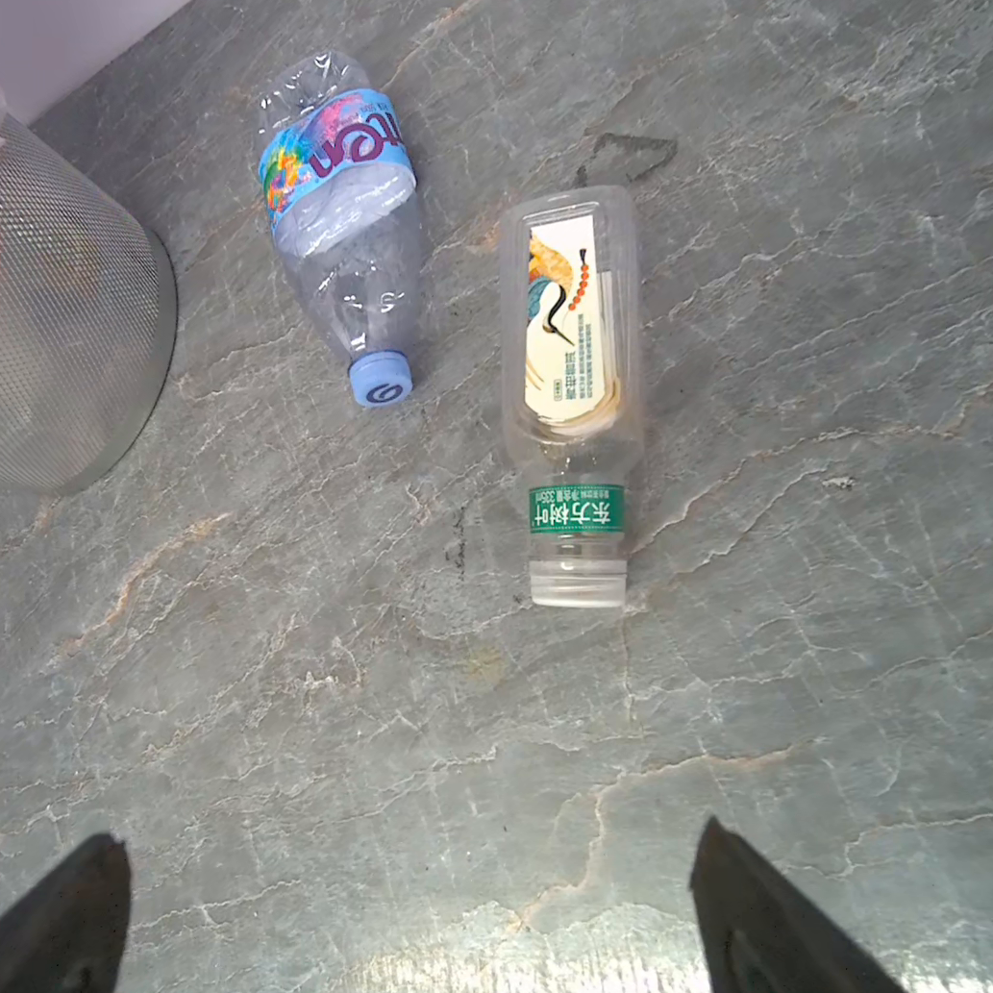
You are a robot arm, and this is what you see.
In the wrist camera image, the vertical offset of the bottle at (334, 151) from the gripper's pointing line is 3.6 inches up.
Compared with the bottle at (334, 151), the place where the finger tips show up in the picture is lower.
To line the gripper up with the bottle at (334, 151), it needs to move 1.7 inches to the left.
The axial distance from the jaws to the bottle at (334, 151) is 13.1 inches.
